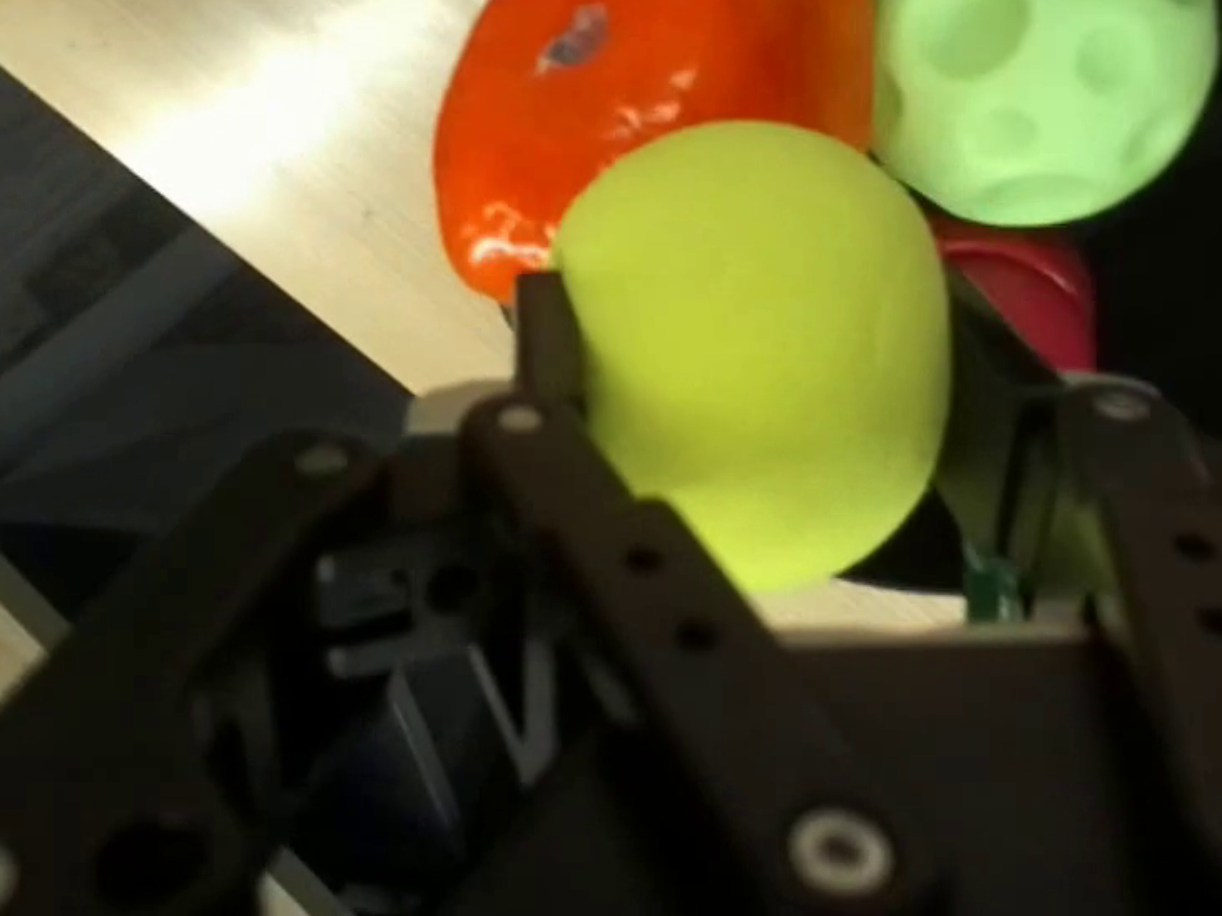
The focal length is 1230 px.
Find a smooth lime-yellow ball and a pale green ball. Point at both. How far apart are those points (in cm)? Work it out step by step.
Smooth lime-yellow ball: at (748, 365), depth ≈ 14.1 cm
Pale green ball: at (1048, 47), depth ≈ 18.9 cm
Difference across the image ≈ 7.1 cm
Depth difference = 18.9 - 14.1 = 4.8 cm
Total distance = √(difference across the image² + depth difference²) = √(7.1² + 4.8²) = 8.6 cm
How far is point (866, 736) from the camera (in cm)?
8.5
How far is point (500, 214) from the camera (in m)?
0.19
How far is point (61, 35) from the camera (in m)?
0.37
